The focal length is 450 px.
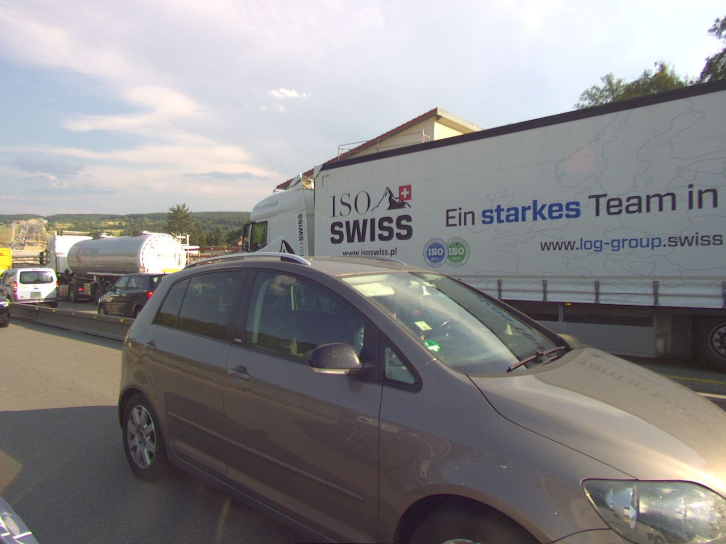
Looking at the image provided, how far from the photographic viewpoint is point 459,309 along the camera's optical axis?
10.7 feet

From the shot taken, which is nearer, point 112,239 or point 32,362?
point 32,362

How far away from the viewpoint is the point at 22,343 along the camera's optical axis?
984 cm

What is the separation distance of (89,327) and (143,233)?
1025cm

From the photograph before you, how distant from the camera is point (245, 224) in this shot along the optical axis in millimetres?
12834

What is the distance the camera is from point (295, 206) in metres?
11.7

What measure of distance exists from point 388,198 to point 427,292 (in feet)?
22.2

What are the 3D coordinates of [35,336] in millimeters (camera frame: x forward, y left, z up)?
(10760, 8003, -1532)

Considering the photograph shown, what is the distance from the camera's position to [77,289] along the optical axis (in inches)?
887

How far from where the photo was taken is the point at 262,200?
41.6 ft

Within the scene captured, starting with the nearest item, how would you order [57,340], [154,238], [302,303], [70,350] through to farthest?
[302,303] → [70,350] → [57,340] → [154,238]

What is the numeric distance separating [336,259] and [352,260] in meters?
0.13

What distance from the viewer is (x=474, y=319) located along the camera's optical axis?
317cm

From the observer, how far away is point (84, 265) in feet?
72.7

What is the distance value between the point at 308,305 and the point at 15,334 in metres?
11.6

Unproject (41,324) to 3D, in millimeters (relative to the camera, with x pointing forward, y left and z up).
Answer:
(13076, 9542, -1507)

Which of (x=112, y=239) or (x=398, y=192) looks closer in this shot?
(x=398, y=192)

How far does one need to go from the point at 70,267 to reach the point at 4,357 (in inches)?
710

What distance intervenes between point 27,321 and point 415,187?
511 inches

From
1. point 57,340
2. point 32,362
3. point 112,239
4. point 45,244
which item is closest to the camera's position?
point 32,362

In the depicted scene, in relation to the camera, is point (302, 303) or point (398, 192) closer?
point (302, 303)

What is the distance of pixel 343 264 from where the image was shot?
324 cm

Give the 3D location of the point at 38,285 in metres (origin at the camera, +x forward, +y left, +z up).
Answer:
(18.50, 13.65, -0.54)
